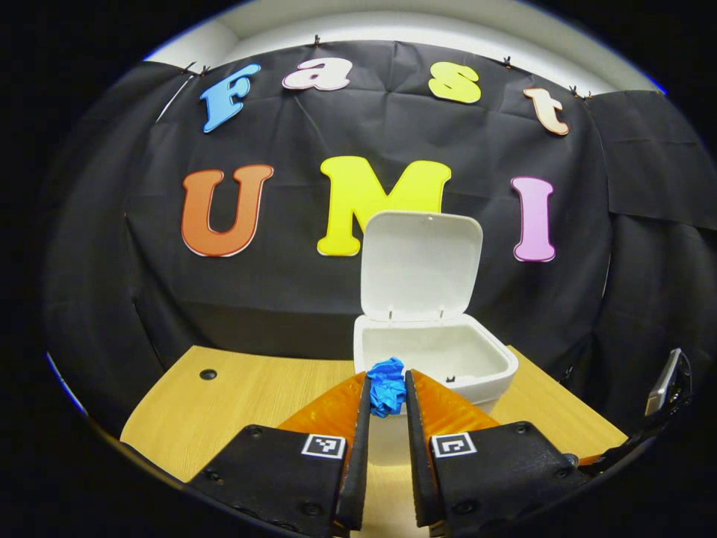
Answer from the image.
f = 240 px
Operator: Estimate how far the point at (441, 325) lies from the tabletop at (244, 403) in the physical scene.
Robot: around 471 millimetres
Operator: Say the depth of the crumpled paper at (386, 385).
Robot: around 135 millimetres
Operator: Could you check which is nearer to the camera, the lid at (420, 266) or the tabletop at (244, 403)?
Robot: the lid
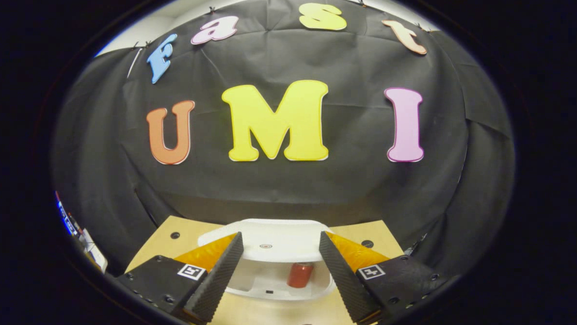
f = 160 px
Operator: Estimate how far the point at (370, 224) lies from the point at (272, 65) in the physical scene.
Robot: around 826 millimetres
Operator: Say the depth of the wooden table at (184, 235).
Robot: around 504 millimetres
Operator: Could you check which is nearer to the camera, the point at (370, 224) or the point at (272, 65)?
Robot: the point at (272, 65)
